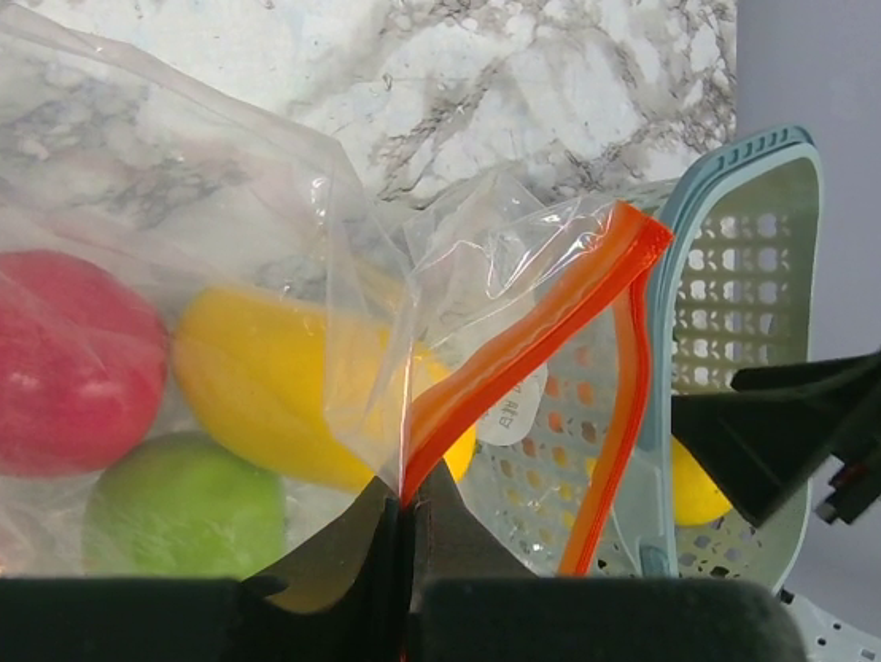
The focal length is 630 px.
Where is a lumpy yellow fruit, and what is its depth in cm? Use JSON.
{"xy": [248, 346], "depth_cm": 22.3}
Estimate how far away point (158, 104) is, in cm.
27.1
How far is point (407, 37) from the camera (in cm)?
35.3
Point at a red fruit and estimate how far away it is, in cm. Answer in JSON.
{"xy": [46, 354], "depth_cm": 20.4}
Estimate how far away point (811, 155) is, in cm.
33.4
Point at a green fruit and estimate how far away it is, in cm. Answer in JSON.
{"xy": [180, 508], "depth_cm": 22.1}
